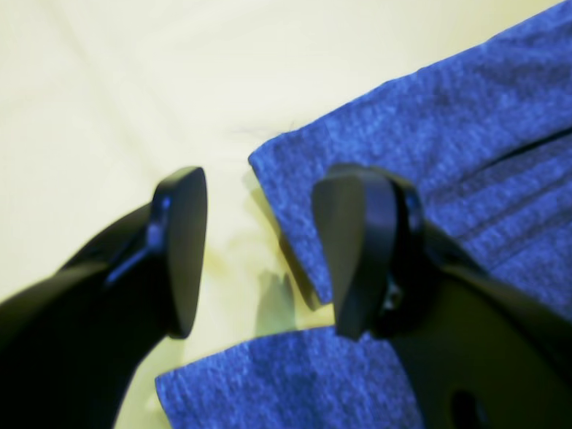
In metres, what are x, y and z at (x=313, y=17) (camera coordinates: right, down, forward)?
(0.015, -0.104, 0.212)

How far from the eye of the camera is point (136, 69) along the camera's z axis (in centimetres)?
20.1

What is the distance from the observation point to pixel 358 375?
17.6 centimetres

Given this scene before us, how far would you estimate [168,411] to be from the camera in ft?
0.56

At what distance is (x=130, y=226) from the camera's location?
0.09 m

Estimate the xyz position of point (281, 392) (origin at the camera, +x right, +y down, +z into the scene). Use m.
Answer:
(-0.002, 0.080, 0.175)

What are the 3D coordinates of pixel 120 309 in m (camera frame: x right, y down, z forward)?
(-0.032, 0.019, 0.076)

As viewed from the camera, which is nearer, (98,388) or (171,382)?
(98,388)

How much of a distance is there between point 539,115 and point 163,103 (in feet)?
0.63

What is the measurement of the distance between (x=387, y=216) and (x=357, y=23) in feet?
0.56

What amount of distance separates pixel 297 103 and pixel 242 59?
0.04 metres

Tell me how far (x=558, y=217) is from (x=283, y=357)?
150 mm

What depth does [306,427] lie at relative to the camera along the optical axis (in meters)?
0.17

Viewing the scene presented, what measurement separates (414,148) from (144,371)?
0.549 ft

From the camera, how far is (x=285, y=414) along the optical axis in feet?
0.57

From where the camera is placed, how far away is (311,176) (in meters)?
0.19

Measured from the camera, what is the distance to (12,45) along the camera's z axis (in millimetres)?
199

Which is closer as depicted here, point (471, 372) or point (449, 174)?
point (471, 372)

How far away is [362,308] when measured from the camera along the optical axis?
0.285 feet

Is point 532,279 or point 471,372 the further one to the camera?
point 532,279

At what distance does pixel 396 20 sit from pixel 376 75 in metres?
0.04
